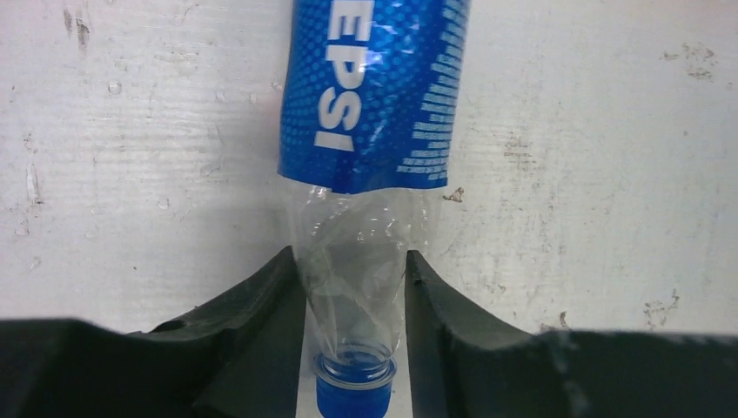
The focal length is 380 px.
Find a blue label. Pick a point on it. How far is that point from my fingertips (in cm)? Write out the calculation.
Where the fingertips would meet: at (353, 256), depth ~ 14.9 cm
Blue label: at (375, 57), depth ~ 10.6 cm
Forward = object depth - fingertip depth = 10.6 - 14.9 = -4.3 cm
Right of the fingertips ~ 0.8 cm
Down from the fingertips ~ -6.1 cm
Total distance = sqrt(forward**2 + right**2 + down**2) = sqrt((-4.3)**2 + 0.8**2 + (-6.1)**2) = 7.5 cm
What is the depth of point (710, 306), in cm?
22.8
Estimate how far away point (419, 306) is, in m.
0.089
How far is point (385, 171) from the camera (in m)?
0.115
